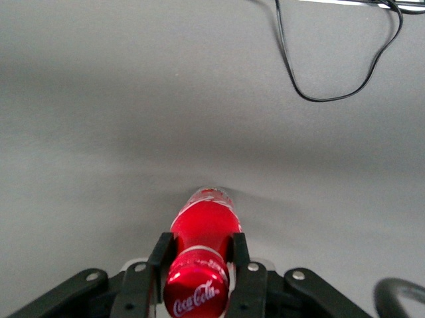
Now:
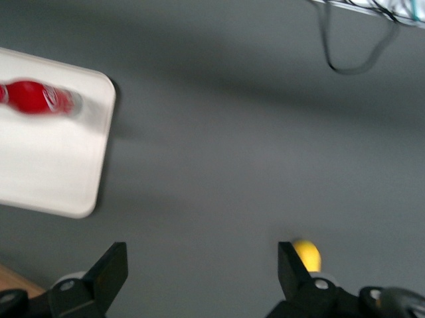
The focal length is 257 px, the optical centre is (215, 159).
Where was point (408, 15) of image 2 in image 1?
out of view
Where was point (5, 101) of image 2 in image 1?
out of view
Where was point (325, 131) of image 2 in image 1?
[310, 203]
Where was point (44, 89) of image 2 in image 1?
out of view
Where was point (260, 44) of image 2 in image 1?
[177, 76]
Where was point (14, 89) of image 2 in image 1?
out of view
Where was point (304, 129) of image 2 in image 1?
[272, 205]
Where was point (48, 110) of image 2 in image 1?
out of view
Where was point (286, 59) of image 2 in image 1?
[224, 95]
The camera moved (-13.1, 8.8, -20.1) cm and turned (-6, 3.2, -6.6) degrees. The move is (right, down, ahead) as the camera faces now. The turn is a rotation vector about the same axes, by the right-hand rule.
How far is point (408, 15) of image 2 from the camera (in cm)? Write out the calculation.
Same point in image 1: out of view, so can't triangulate
Depth ≈ 49.3 cm
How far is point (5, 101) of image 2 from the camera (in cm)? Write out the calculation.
Same point in image 1: out of view, so can't triangulate
Depth ≈ 32.0 cm
